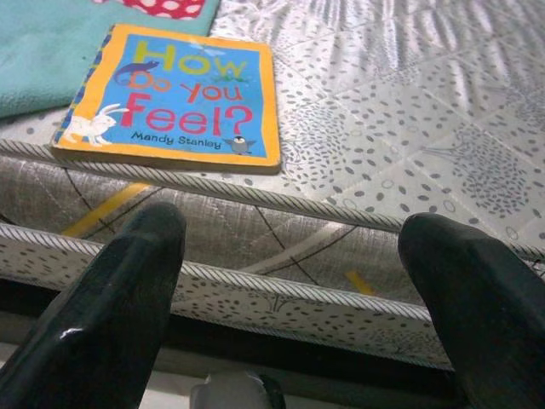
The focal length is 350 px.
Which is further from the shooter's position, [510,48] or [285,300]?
[510,48]

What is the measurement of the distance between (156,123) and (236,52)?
142 mm

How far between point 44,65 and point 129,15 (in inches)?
5.02

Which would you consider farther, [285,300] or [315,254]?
[285,300]

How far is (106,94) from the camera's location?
299 millimetres

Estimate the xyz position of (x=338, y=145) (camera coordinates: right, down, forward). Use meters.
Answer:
(0.059, -0.052, 0.308)

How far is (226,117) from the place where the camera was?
307 millimetres

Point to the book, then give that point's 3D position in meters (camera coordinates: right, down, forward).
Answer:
(174, 97), at (-0.088, -0.096, 0.312)

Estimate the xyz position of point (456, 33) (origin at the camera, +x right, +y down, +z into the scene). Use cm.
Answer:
(25.2, -23.3, 47.0)

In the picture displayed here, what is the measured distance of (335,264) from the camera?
0.880ft

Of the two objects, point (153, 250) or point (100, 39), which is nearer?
point (153, 250)

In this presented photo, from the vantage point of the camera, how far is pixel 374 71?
38.9 centimetres

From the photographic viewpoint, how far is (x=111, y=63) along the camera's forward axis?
1.072ft

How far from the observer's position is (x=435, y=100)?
365mm

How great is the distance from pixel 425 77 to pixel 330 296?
0.28 metres

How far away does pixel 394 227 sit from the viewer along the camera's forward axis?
25.9cm

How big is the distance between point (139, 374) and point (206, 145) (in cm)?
22.9

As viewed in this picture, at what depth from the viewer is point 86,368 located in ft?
0.18
